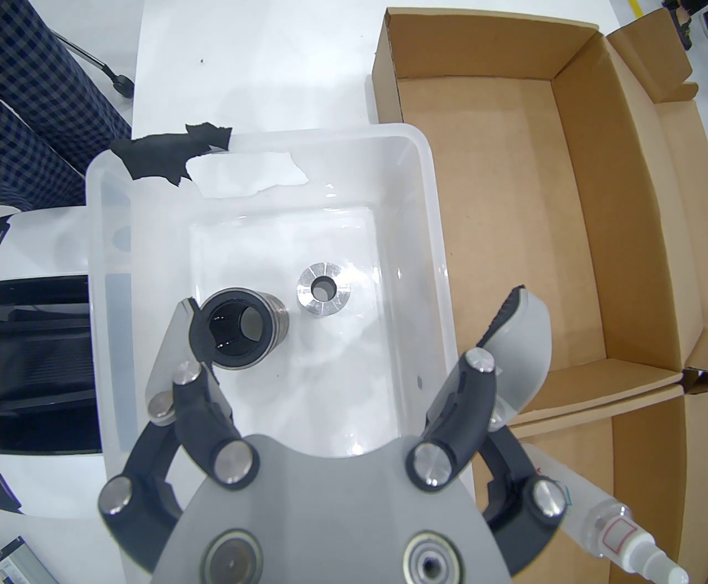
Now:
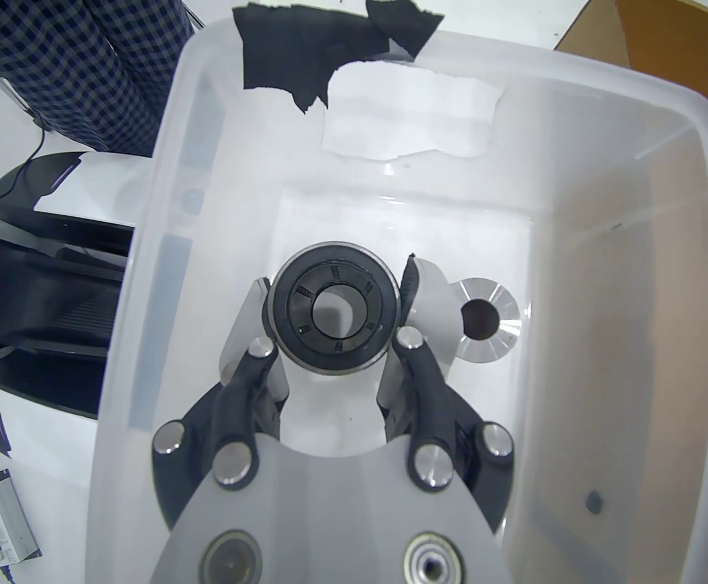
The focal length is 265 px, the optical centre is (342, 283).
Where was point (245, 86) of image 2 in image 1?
[133, 178]
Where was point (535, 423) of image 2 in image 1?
[399, 345]
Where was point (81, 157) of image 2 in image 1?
[9, 221]
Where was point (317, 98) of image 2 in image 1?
[182, 177]
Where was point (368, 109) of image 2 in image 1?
[218, 174]
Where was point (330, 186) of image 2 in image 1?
[224, 216]
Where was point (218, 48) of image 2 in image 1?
[108, 166]
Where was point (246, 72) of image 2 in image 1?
[131, 172]
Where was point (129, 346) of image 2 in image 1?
[104, 351]
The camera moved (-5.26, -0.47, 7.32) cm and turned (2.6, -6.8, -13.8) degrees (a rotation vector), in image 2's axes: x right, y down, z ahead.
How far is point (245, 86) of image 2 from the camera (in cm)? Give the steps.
Match in image 1: (133, 178)
Lens distortion: too large to triangulate
Estimated depth ≈ 10.3 cm
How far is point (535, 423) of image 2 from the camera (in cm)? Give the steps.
Match in image 1: (399, 345)
Lens distortion: too large to triangulate
Estimated depth ≈ 14.5 cm
